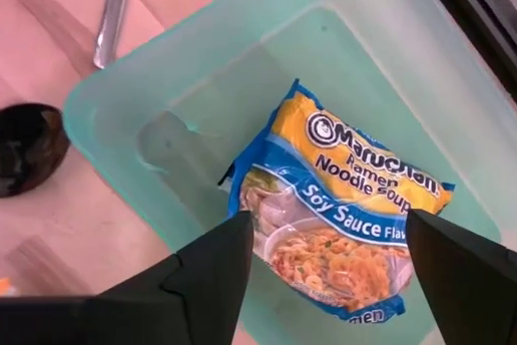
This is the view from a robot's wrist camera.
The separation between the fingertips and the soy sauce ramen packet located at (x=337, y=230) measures 7.3 cm.
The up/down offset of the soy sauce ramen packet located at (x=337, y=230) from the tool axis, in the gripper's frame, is 3.7 cm down.
